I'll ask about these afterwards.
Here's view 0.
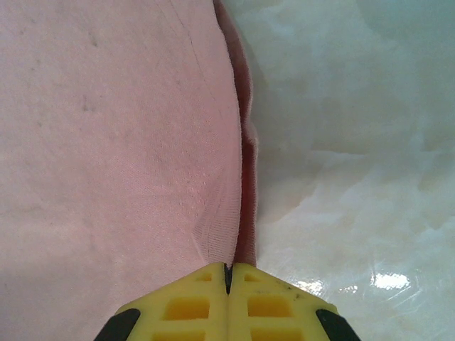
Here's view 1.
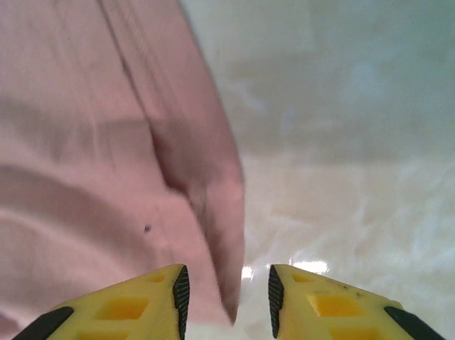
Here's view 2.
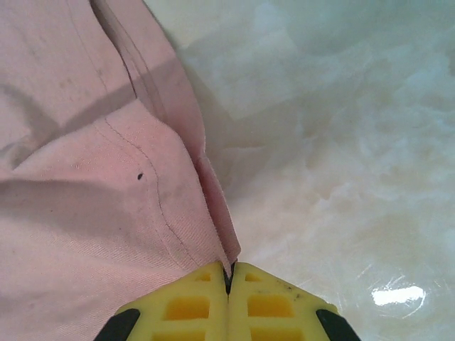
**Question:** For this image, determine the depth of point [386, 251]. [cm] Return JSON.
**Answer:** {"estimate_cm": 14.0}

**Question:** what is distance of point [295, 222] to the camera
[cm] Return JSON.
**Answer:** {"estimate_cm": 15.3}

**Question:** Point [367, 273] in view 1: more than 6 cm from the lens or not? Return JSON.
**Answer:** {"estimate": true}

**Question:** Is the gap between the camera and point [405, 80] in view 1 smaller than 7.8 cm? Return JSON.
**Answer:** {"estimate": false}

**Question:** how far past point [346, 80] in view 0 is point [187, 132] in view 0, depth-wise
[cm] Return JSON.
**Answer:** {"estimate_cm": 2.1}

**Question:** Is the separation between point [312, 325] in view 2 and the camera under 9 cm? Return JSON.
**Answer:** {"estimate": true}

